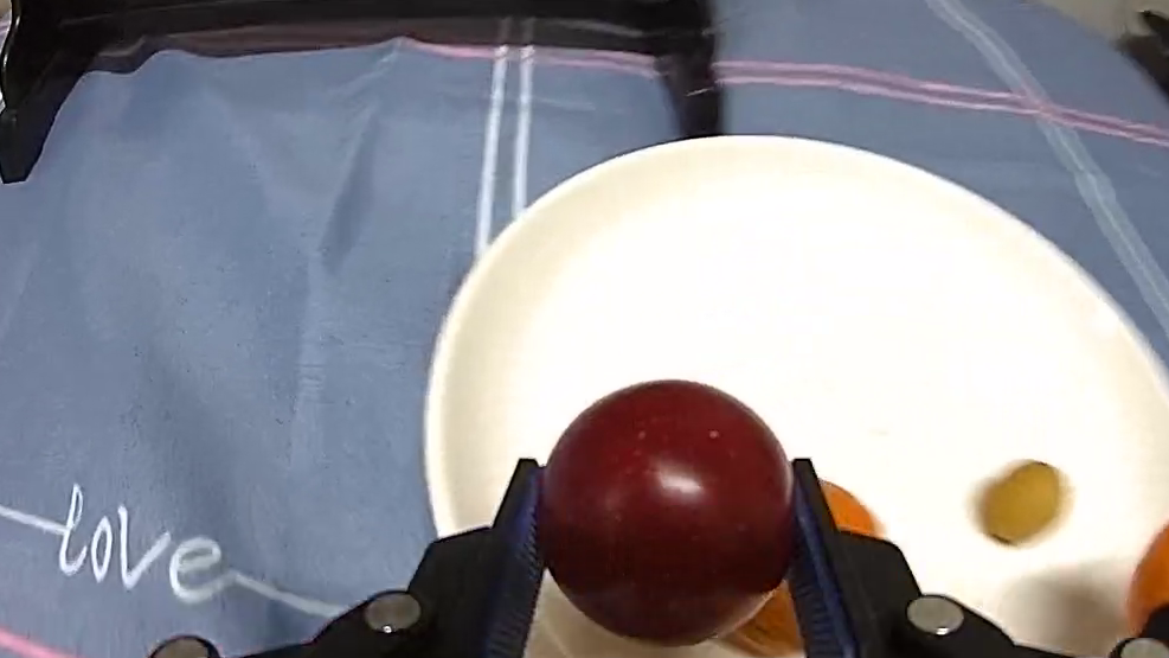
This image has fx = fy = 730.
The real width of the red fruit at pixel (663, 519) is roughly 36 mm.
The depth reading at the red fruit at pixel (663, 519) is 90 mm.
